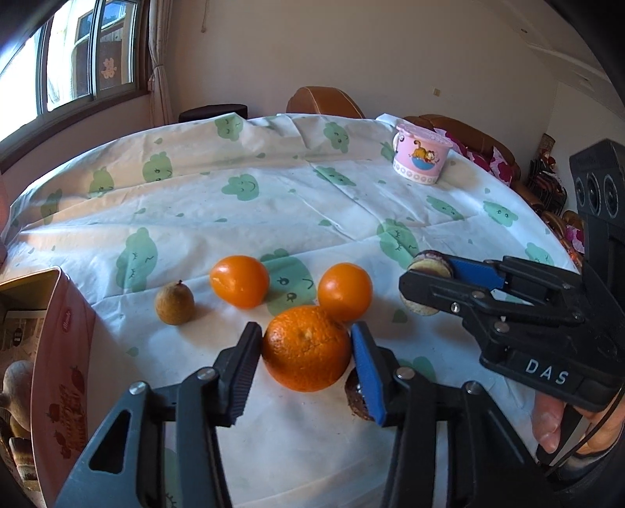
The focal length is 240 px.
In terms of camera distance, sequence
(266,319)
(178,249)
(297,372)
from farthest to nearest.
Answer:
(178,249) > (266,319) > (297,372)

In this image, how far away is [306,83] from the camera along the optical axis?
1.81m

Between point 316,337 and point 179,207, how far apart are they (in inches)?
8.31

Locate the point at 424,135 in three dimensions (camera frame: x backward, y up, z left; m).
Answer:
(-0.316, 0.219, -0.196)

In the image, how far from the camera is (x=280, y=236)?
0.678 feet

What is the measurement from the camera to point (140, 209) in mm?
218

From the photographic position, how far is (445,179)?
0.37 metres

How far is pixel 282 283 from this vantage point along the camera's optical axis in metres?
0.17

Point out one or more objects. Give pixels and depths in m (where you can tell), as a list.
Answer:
- tablecloth [274, 203]: 0.244 m
- brown fruit [174, 303]: 0.126 m
- pink tin [59, 372]
- large rough orange [306, 349]: 0.103 m

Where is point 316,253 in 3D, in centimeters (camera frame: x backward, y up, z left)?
(-19.8, 1.2, -0.9)

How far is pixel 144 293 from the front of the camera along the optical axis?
0.15 m

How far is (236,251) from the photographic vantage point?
18.6 centimetres

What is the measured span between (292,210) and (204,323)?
14.6 centimetres

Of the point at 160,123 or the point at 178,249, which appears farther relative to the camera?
the point at 160,123

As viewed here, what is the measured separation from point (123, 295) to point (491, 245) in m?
0.41

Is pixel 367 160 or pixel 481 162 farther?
pixel 481 162

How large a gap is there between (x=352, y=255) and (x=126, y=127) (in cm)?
204.1

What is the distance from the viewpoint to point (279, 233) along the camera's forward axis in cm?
21.0
